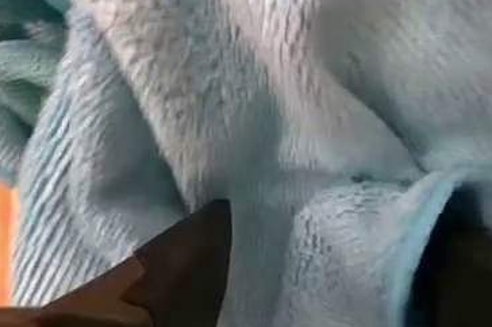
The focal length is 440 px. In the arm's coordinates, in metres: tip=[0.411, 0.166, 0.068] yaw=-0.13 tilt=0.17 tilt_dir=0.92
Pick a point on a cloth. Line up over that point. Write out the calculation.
Cloth: at (339, 62)
Where the gripper would land: (321, 222)
Gap right in the image ≈ 0.001 m
Gap up in the image ≈ 0.039 m
Image right, in the arm's axes = (cos(yaw), sin(yaw)) = (cos(-0.13), sin(-0.13)) = (0.992, -0.130)
Image up, in the arm's axes = (-sin(yaw), cos(yaw)) = (0.130, 0.992)
Move = gap right × image right + gap up × image up = 0.001 × (0.992, -0.130) + 0.039 × (0.130, 0.992) = (0.006, 0.039) m
Target = tip + move = (0.411, 0.166) + (0.006, 0.039) = (0.417, 0.205) m
Length of the move = √(0.006² + 0.039²) = 0.039 m
Already lined up (within 0.02 m)? 0.039 ≥ 0.02, so no
